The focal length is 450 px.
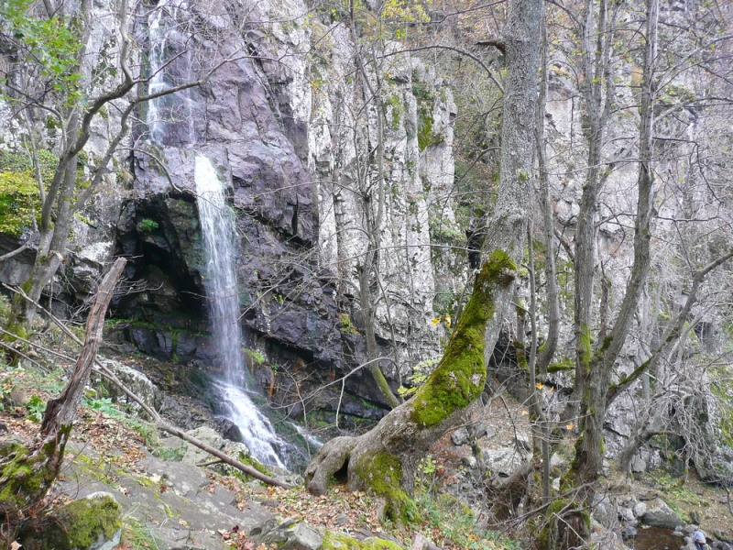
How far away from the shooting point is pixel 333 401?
571 inches

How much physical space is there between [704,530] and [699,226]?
307 inches

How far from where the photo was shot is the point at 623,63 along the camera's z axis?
6859 mm

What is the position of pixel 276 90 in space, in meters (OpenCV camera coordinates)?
(-3.20, -6.55, 15.95)

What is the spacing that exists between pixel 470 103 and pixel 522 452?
41.5ft

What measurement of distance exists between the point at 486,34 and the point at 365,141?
11.2 ft

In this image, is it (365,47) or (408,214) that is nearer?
(365,47)

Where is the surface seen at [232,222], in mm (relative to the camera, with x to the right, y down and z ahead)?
(-4012, -1575, 13445)

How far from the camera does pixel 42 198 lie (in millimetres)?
7195

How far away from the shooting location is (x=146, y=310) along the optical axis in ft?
45.7

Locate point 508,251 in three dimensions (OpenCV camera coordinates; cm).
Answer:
(130, -21, 409)

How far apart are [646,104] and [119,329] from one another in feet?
45.4

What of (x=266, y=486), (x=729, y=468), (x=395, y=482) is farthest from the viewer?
(x=729, y=468)

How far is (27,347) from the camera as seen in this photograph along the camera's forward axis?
6230 mm

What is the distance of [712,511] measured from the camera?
41.8 ft

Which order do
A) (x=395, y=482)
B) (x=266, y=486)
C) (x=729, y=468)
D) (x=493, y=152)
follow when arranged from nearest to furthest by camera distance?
(x=395, y=482) < (x=266, y=486) < (x=493, y=152) < (x=729, y=468)

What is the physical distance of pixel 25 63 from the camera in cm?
798

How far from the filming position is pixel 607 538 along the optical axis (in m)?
5.21

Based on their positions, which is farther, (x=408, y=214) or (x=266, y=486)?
(x=408, y=214)

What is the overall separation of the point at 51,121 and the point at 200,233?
4329 millimetres

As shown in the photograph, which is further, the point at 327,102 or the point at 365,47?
the point at 327,102

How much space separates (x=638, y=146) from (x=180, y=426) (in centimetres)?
1074

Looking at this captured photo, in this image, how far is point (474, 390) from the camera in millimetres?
4000
